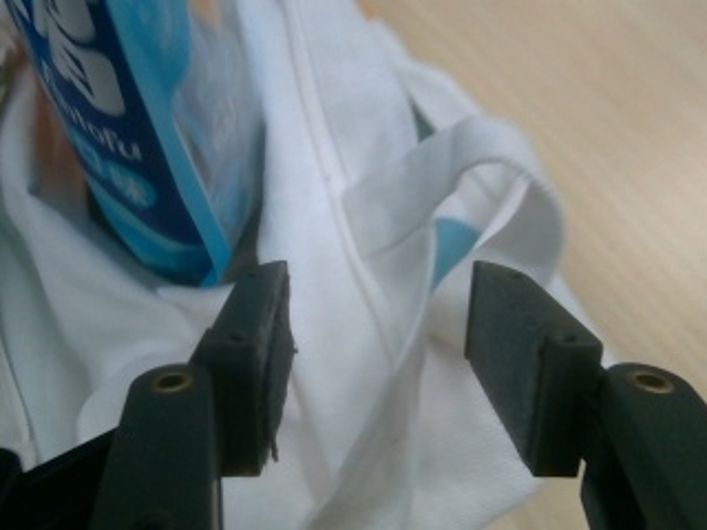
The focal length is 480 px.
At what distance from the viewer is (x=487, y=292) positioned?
0.10 metres

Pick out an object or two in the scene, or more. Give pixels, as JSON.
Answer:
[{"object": "pouch", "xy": [109, 133]}]

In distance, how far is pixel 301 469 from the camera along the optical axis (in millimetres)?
180

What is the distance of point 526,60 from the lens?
0.989 feet

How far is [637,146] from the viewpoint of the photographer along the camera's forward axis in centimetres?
27.6

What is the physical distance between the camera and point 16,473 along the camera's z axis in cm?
5.6

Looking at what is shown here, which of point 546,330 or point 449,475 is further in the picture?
point 449,475

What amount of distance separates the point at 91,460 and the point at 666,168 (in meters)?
0.30

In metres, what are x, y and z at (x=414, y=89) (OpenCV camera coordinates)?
(0.032, -0.094, 0.257)

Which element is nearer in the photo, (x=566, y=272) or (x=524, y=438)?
(x=524, y=438)

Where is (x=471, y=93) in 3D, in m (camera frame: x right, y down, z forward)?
(0.069, -0.101, 0.285)

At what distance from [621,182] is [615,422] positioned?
0.24 meters

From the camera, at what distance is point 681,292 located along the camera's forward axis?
236 millimetres

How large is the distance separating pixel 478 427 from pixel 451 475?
0.070ft

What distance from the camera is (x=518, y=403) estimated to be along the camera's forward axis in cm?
8.1

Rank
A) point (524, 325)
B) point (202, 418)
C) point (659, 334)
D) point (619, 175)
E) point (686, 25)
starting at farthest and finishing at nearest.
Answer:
point (686, 25) → point (619, 175) → point (659, 334) → point (524, 325) → point (202, 418)

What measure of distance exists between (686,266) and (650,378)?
213 millimetres

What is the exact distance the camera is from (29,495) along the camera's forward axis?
57 mm
